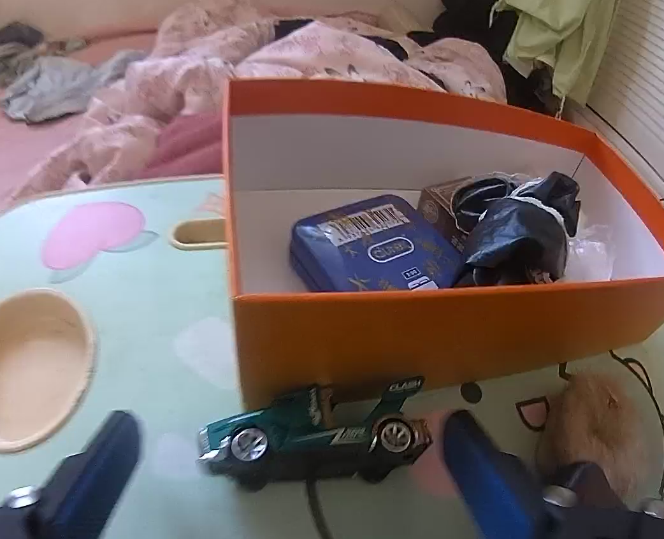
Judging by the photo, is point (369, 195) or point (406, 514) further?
point (369, 195)

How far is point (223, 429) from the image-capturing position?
0.332 feet

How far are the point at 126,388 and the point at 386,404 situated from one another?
9.4 centimetres

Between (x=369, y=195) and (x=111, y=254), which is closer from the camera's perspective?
(x=111, y=254)

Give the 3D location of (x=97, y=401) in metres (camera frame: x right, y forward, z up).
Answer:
(-0.086, 0.121, -0.048)

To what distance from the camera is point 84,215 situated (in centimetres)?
18.6

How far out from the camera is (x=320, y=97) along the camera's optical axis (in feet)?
0.568

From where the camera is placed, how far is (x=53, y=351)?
13.4cm

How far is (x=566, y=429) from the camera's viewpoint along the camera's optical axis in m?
0.117

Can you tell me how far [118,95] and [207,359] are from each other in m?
0.493

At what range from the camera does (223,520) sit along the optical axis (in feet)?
0.336

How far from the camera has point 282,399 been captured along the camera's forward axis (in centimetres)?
11.3

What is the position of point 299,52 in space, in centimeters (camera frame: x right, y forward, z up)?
(-3.8, 49.6, 30.9)

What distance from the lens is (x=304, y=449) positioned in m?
0.098

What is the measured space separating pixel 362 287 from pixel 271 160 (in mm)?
84

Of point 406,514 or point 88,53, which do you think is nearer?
point 406,514

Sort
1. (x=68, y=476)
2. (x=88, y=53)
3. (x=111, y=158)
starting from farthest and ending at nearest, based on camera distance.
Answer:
(x=88, y=53) > (x=111, y=158) > (x=68, y=476)

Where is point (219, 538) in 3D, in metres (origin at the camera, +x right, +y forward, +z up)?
(-0.034, 0.098, -0.083)

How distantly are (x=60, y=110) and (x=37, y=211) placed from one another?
697 mm

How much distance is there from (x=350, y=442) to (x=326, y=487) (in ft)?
0.094

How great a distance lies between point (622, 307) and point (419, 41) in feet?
3.588

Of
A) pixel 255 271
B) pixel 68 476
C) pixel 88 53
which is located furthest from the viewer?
pixel 88 53

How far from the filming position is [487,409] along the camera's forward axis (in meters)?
0.144
